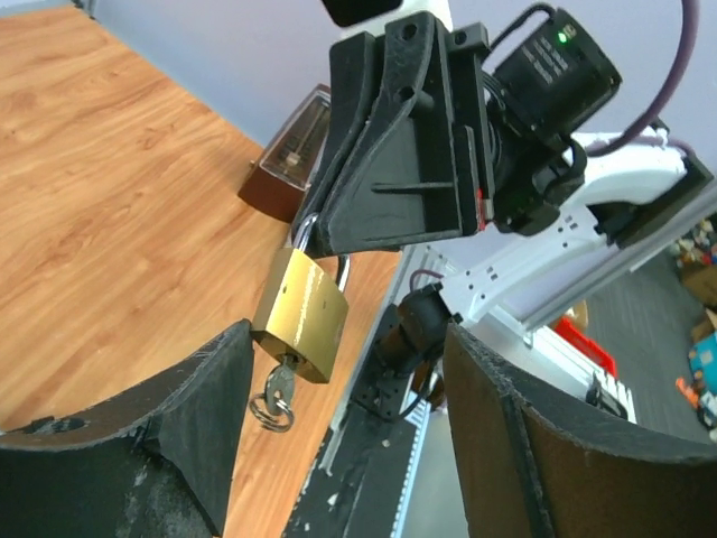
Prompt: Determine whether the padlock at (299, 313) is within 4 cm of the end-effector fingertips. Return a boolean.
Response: true

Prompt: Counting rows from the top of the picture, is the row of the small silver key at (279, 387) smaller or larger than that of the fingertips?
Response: The row number is larger for the small silver key at (279, 387).

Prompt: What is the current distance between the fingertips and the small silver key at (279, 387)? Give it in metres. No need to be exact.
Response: Looks like 0.03 m.

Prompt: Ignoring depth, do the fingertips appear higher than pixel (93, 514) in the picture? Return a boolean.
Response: True.

